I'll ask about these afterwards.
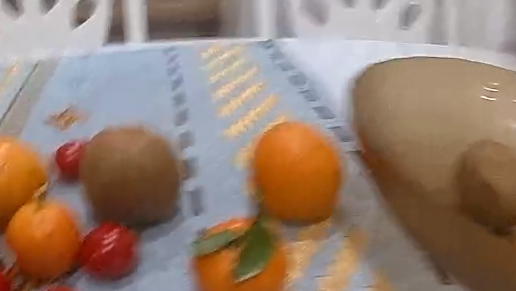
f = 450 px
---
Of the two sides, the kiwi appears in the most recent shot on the left.
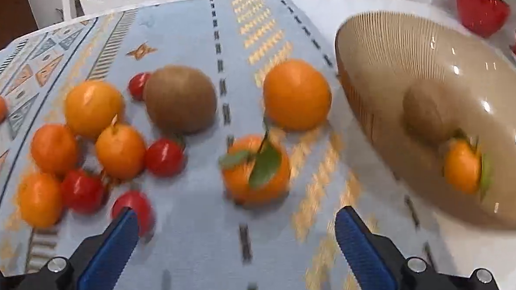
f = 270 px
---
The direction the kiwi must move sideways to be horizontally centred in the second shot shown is right.
